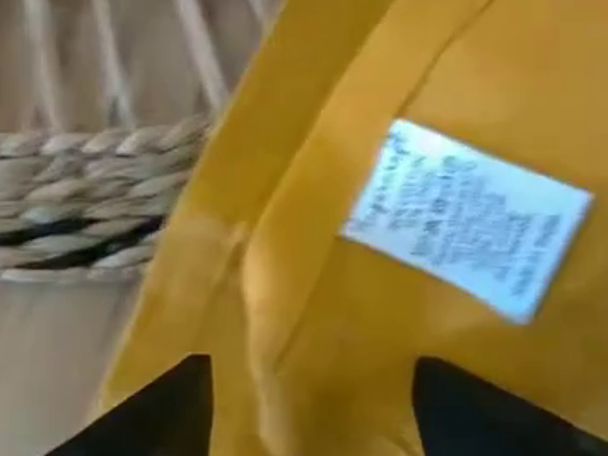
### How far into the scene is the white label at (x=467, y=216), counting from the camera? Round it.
In camera coordinates, the white label at (x=467, y=216) has a depth of 4 inches.

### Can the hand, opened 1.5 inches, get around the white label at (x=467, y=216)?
Yes.

